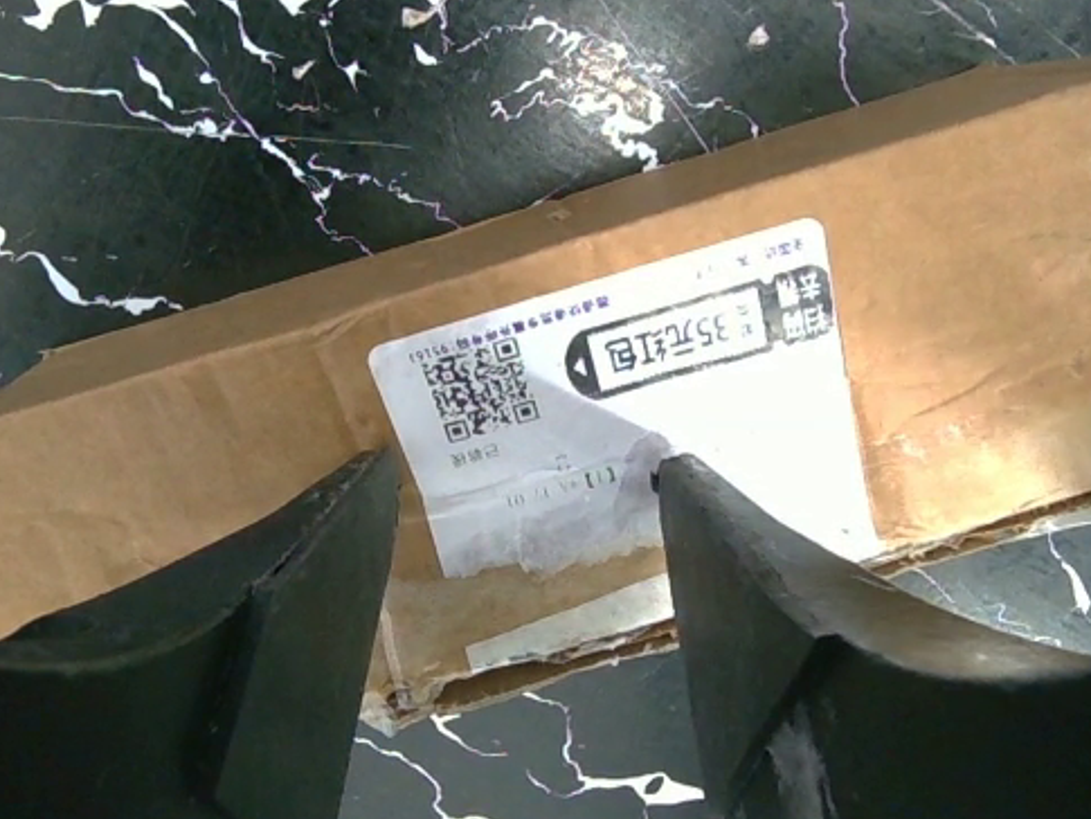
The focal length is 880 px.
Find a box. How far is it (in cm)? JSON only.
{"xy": [1029, 228], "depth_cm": 14.1}
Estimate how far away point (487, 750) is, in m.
0.243
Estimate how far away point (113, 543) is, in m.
0.144
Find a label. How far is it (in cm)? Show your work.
Location: (538, 410)
Edges: (411, 463), (847, 387)
Span in pixels = √((847 - 411)² + (463 - 387)²) = 443 px
True span ≈ 7.4 cm
Depth = focal length · true span / span in pixels = 880 · 7.4 / 443 = 14.7 cm
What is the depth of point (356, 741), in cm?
23.9
